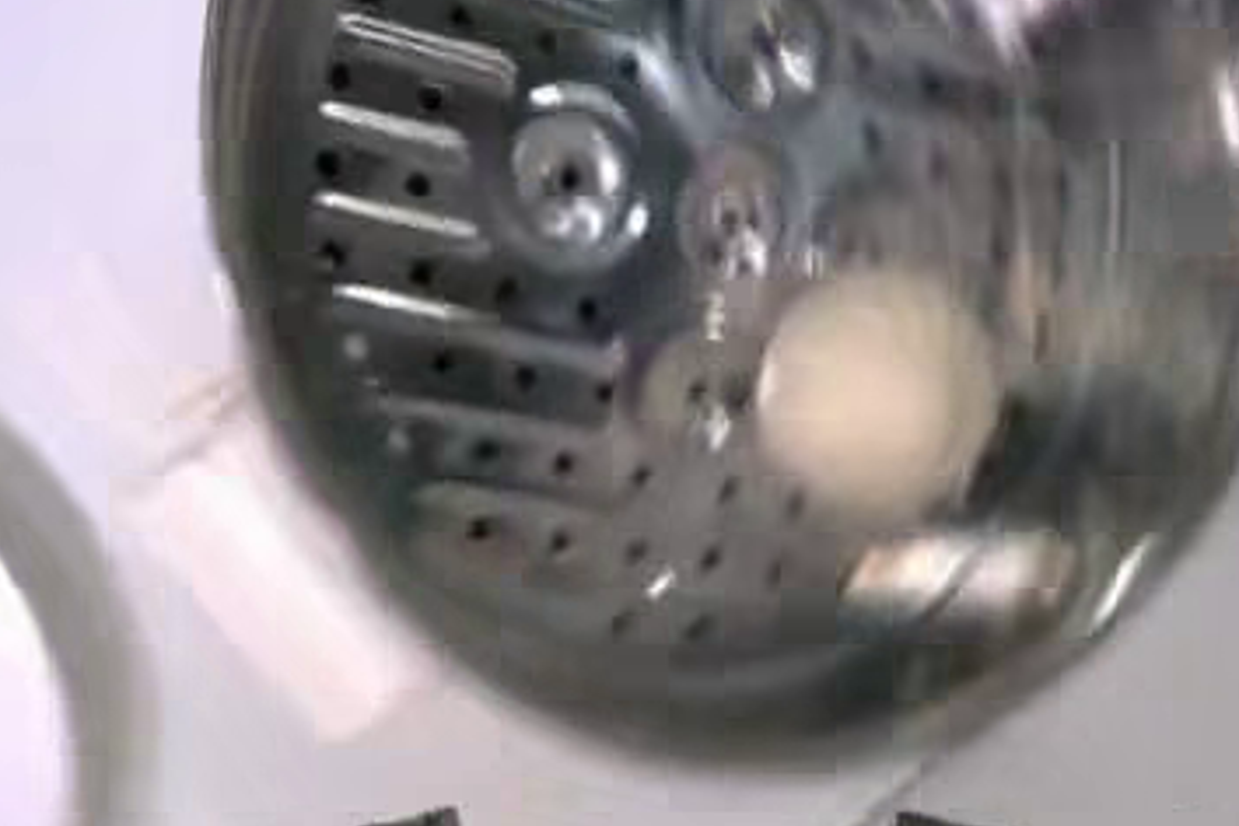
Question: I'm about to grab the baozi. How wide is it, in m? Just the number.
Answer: 0.070

